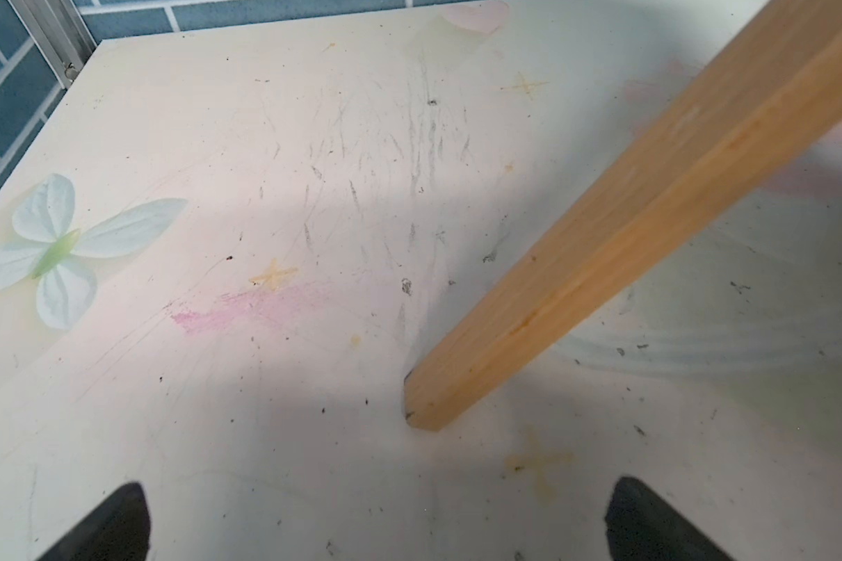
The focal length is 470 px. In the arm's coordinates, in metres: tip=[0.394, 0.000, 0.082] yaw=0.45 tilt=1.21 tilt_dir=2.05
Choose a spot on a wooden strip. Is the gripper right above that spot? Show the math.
Wooden strip: at (751, 106)
Going straight down, the gripper lands at: (395, 553)
Gap right in the picture ≈ 0.067 m
Gap up in the picture ≈ 0.037 m
Picture right, in the arm's axes = (cos(yaw), sin(yaw)) = (cos(0.45), sin(0.45)) = (0.900, 0.435)
Picture up, in the arm's axes = (-sin(yaw), cos(yaw)) = (-0.435, 0.900)
Move = gap right × picture right + gap up × picture up = 0.067 × (0.900, 0.435) + 0.037 × (-0.435, 0.900) = (0.044, 0.062) m
New position = tip + move = (0.394, 0.000) + (0.044, 0.062) = (0.438, 0.062) m
Length of the move = √(0.044² + 0.062²) = 0.076 m
Lined up (within 0.02 m)? 0.076 ≥ 0.02, so no
